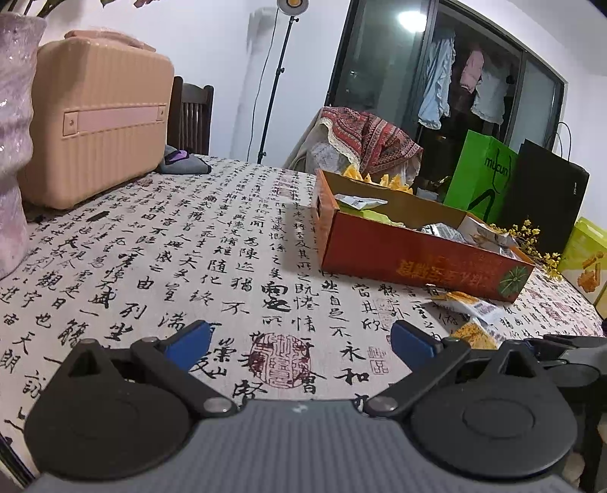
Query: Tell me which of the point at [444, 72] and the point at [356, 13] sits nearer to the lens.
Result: The point at [356, 13] is the nearer one.
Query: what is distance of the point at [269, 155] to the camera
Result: The depth is 181.3 cm.
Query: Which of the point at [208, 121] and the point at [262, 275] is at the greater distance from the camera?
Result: It's the point at [208, 121].
